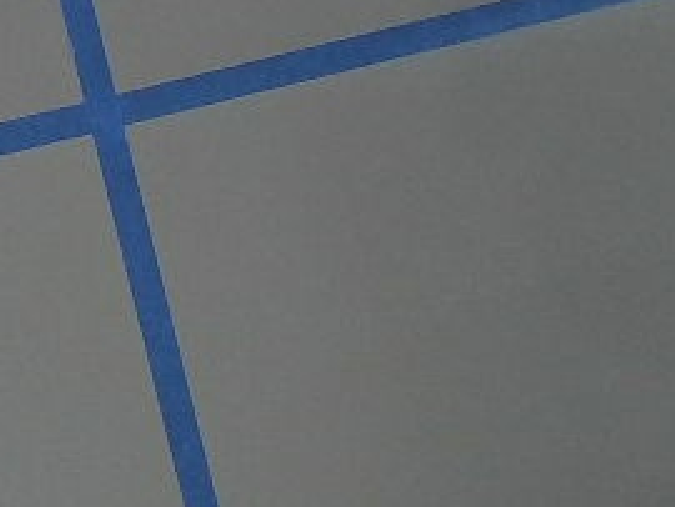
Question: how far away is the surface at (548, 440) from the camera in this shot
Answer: roughly 362 mm

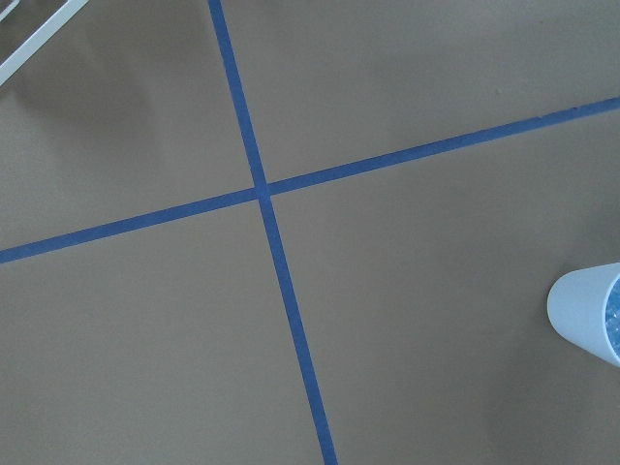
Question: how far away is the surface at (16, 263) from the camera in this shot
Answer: roughly 347 mm

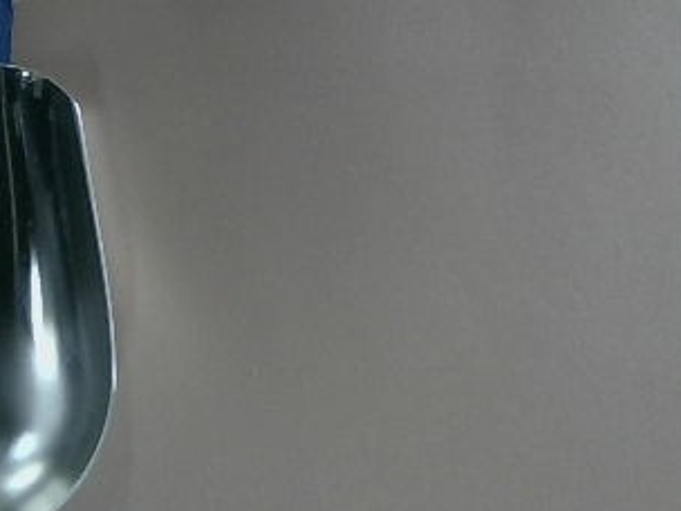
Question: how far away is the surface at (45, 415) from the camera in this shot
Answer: roughly 310 mm

